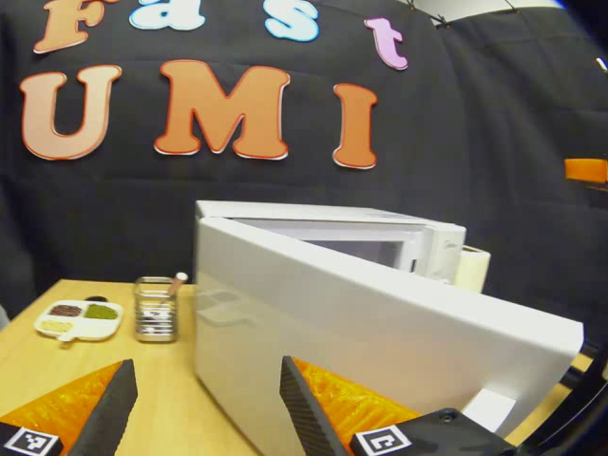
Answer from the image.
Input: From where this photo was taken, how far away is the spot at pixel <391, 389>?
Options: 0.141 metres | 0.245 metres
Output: 0.141 metres
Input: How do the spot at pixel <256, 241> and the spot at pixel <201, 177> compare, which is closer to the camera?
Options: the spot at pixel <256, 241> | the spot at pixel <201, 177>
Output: the spot at pixel <256, 241>
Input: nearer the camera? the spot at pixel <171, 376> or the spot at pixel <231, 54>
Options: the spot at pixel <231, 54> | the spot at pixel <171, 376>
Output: the spot at pixel <171, 376>
